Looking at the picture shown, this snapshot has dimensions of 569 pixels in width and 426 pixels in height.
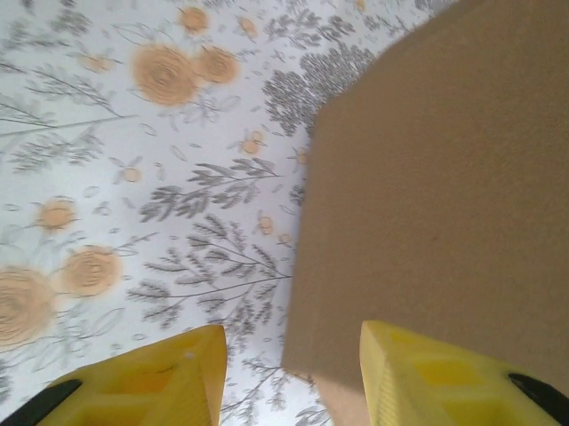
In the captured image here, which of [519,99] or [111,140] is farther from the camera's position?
[111,140]

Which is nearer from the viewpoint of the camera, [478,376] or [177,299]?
[478,376]

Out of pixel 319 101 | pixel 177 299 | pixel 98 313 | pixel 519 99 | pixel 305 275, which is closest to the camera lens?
pixel 519 99

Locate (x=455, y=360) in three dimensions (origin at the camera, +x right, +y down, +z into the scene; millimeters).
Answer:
(34, 30, 70)

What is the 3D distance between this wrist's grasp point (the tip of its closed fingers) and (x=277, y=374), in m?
0.176

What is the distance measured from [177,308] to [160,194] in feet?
0.248

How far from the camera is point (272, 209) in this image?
27.0 cm

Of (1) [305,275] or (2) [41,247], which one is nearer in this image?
(2) [41,247]

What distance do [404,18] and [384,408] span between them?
0.434 meters

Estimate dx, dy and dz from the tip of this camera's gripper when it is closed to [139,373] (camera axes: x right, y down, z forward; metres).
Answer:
(-0.033, -0.001, -0.022)

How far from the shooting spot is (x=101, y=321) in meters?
0.202

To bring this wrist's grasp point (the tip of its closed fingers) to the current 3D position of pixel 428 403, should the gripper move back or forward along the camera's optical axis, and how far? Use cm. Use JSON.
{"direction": "back", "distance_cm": 3.8}

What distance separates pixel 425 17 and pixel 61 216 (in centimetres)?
43.9

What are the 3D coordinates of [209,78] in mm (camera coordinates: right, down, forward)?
(-59, -103, 262)

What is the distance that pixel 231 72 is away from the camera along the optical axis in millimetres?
272

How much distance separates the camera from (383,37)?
1.218 feet

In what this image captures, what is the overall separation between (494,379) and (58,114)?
0.247 meters

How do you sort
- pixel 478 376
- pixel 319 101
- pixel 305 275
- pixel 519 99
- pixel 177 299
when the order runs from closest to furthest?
1. pixel 478 376
2. pixel 519 99
3. pixel 177 299
4. pixel 305 275
5. pixel 319 101

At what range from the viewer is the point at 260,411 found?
9.40 inches

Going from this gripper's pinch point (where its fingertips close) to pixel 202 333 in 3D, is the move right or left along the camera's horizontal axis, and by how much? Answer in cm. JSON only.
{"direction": "left", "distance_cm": 2.3}

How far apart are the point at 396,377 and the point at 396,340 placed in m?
0.016

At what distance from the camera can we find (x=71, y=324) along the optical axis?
194mm

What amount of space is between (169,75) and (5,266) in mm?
157

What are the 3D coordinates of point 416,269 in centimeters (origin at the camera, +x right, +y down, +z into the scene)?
(5.9, 2.6, 15.8)

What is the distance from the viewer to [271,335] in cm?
25.2

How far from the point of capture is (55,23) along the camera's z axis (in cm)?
21.7

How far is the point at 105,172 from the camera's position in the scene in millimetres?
216
